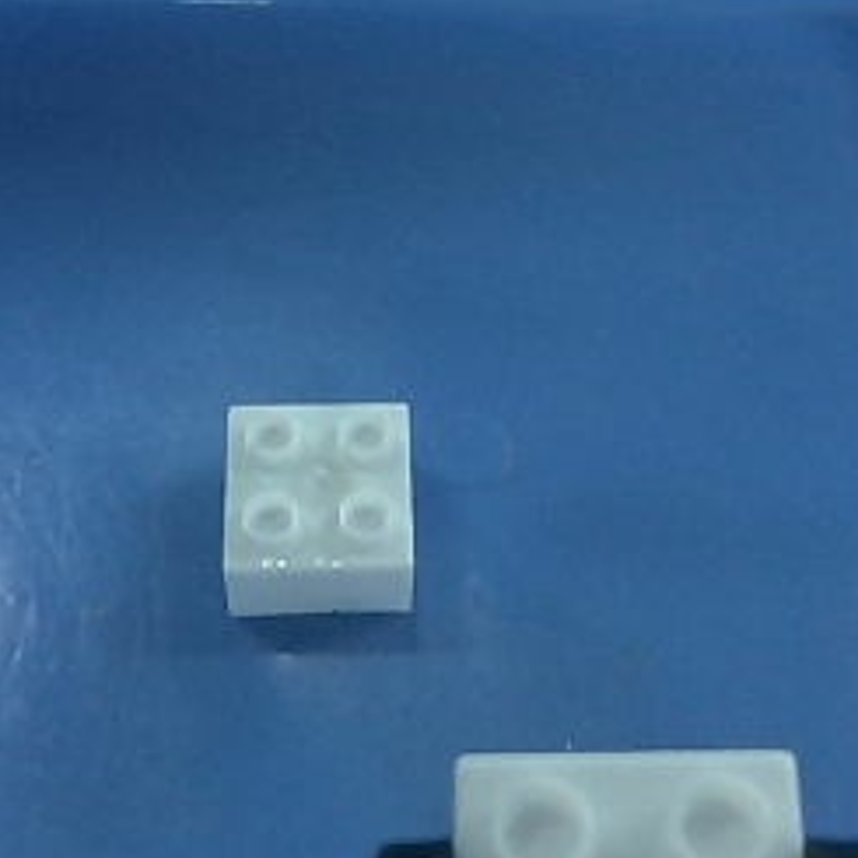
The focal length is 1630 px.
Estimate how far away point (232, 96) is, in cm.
34.6
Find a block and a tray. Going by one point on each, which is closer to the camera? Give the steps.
Block: at (316, 530), depth ≈ 27.5 cm
Tray: at (698, 166), depth ≈ 34.7 cm
Depths: 27.5 < 34.7
Answer: block
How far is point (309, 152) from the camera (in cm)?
34.0
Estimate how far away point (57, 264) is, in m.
0.322
